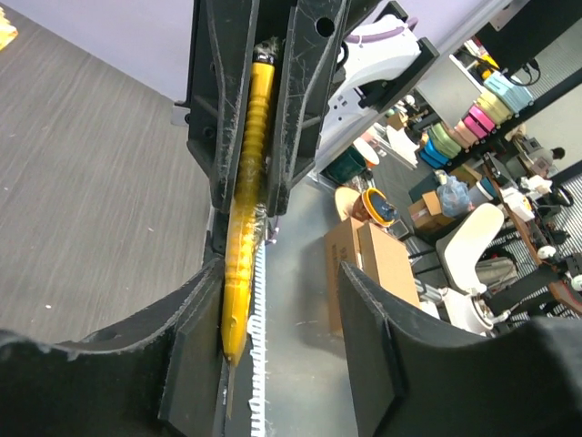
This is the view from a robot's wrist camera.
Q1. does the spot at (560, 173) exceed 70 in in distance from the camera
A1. Yes

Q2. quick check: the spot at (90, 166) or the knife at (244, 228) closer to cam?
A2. The knife at (244, 228)

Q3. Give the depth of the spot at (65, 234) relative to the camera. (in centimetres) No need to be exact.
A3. 49 cm

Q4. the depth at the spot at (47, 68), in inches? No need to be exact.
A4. 24 in

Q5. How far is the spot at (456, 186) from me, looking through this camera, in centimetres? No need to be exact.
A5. 359 cm

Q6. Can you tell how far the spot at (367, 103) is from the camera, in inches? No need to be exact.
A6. 20 in

